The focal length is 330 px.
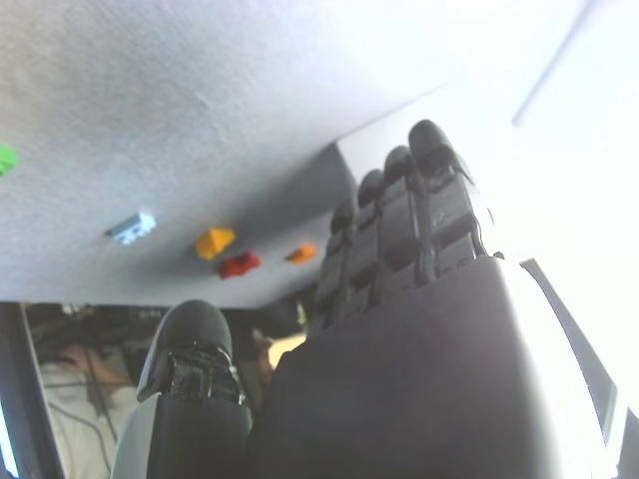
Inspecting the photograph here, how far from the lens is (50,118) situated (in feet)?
0.548

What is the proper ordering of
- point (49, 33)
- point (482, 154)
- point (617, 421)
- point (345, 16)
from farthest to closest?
point (617, 421) → point (482, 154) → point (345, 16) → point (49, 33)

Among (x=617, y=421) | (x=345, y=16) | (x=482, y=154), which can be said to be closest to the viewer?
(x=345, y=16)

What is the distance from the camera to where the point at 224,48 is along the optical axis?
0.574ft

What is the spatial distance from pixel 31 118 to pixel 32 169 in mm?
42

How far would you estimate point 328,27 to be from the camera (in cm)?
19.1

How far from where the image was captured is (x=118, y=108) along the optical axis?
0.590 ft

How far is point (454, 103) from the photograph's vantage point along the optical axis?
29.6 cm

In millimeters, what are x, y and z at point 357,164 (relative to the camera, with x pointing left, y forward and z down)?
(-15, 295, -82)

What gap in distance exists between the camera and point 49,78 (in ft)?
0.489

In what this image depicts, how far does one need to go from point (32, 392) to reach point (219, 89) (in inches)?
22.31

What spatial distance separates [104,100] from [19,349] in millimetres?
536

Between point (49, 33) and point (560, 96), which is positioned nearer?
point (49, 33)

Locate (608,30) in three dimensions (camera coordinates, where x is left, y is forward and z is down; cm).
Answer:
(-25.9, 31.0, -21.9)

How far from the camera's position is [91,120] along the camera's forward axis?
0.588 ft

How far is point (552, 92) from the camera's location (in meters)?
0.394

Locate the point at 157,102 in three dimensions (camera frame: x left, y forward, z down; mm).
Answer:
(106, 187, -87)

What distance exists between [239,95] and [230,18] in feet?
0.167

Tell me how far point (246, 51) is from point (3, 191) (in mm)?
170

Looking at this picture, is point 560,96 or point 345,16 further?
point 560,96

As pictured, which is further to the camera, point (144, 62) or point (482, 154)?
point (482, 154)

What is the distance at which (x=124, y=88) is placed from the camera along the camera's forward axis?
17.1cm

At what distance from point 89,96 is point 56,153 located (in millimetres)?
48
